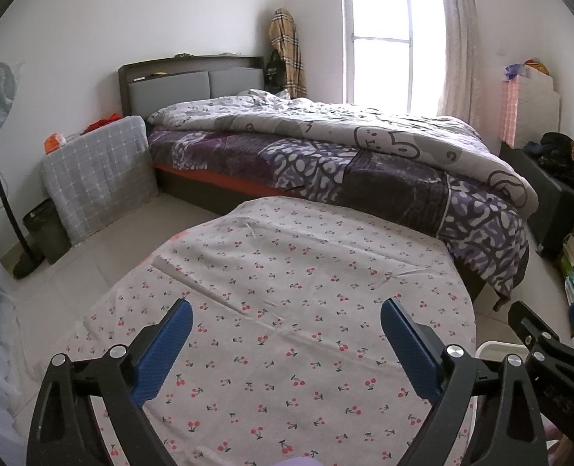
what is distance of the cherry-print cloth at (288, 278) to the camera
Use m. 0.40 m
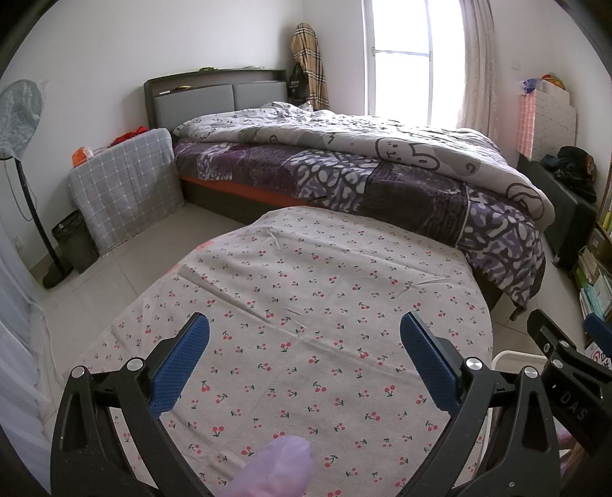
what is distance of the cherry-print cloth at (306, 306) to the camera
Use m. 0.37 m
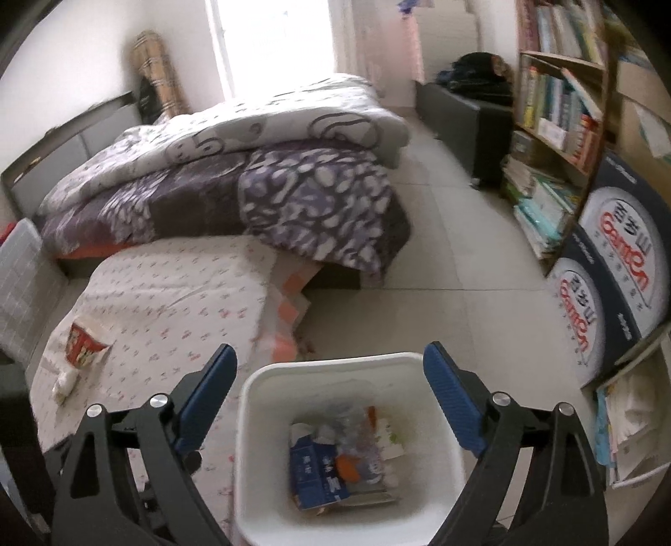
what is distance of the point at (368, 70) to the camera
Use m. 1.64 m
